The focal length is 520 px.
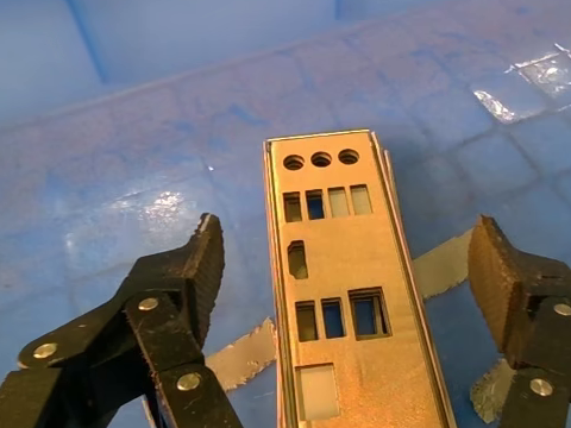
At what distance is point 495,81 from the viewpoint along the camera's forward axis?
9.57 inches

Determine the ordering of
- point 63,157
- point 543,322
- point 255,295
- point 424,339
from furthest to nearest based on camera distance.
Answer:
point 63,157 > point 255,295 > point 424,339 > point 543,322

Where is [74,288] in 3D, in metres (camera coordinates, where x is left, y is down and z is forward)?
(0.076, 0.027, 0.192)

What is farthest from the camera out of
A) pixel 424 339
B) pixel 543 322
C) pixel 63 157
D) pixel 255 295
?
pixel 63 157

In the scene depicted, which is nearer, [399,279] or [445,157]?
[399,279]

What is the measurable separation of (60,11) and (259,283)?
13.9 centimetres

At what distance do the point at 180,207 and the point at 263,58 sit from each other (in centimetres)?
9.6

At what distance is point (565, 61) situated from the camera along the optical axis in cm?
24.9

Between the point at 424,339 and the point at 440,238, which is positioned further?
the point at 440,238

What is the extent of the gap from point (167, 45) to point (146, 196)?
7.7 centimetres

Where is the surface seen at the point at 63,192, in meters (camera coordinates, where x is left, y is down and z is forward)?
(0.091, -0.009, 0.219)

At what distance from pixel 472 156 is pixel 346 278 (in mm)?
91

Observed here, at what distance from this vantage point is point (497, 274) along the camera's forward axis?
0.135 meters

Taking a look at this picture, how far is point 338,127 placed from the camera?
0.757 feet

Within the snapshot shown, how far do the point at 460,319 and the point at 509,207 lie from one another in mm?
55

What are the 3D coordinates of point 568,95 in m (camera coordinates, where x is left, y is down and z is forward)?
(-0.133, -0.056, 0.235)

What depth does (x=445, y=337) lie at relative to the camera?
17.1 cm

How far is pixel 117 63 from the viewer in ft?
0.795

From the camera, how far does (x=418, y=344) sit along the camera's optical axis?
5.96 inches

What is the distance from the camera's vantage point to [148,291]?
123 mm

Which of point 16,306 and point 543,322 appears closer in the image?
point 543,322

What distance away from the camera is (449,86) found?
9.55 inches

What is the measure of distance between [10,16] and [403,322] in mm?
192
